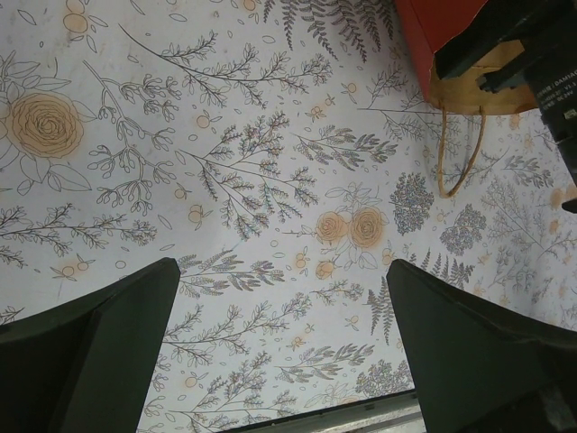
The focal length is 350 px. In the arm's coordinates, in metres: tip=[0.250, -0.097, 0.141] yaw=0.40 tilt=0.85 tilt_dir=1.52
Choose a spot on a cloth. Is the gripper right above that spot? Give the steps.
Cloth: at (249, 140)
Where the gripper would land: (207, 224)
Error right in the picture ≈ 0.034 m
Error up in the picture ≈ 0.064 m
Picture right, in the arm's axes = (cos(yaw), sin(yaw)) = (cos(0.40), sin(0.40)) = (0.921, 0.389)
Picture up, in the arm's axes = (-sin(yaw), cos(yaw)) = (-0.389, 0.921)
Move = error right × picture right + error up × picture up = 0.034 × (0.921, 0.389) + 0.064 × (-0.389, 0.921) = (0.006, 0.072) m
Target = tip + move = (0.250, -0.097) + (0.006, 0.072) = (0.256, -0.025) m
Distance to move = √(0.006² + 0.072²) = 0.072 m
Lined up (within 0.02 m)? 0.072 ≥ 0.02, so no
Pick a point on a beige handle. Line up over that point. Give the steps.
Beige handle: at (452, 193)
Where the gripper would land: (207, 224)
Error right in the picture ≈ 0.261 m
Error up in the picture ≈ 0.018 m
Picture right, in the arm's axes = (cos(yaw), sin(yaw)) = (cos(0.40), sin(0.40)) = (0.921, 0.389)
Picture up, in the arm's axes = (-sin(yaw), cos(yaw)) = (-0.389, 0.921)
Move = error right × picture right + error up × picture up = 0.261 × (0.921, 0.389) + 0.018 × (-0.389, 0.921) = (0.233, 0.118) m
Target = tip + move = (0.250, -0.097) + (0.233, 0.118) = (0.483, 0.021) m
Distance to move = √(0.233² + 0.118²) = 0.261 m
Already lined up (within 0.02 m)? 0.261 ≥ 0.02, so no
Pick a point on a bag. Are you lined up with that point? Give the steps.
Bag: at (431, 23)
Where the gripper would land: (207, 224)
Error right in the picture ≈ 0.117 m
Error up in the picture ≈ 0.131 m
Picture right, in the arm's axes = (cos(yaw), sin(yaw)) = (cos(0.40), sin(0.40)) = (0.921, 0.389)
Picture up, in the arm's axes = (-sin(yaw), cos(yaw)) = (-0.389, 0.921)
Move = error right × picture right + error up × picture up = 0.117 × (0.921, 0.389) + 0.131 × (-0.389, 0.921) = (0.057, 0.166) m
Target = tip + move = (0.250, -0.097) + (0.057, 0.166) = (0.307, 0.069) m
Distance to move = √(0.057² + 0.166²) = 0.176 m
Lined up (within 0.02 m)? 0.176 ≥ 0.02, so no
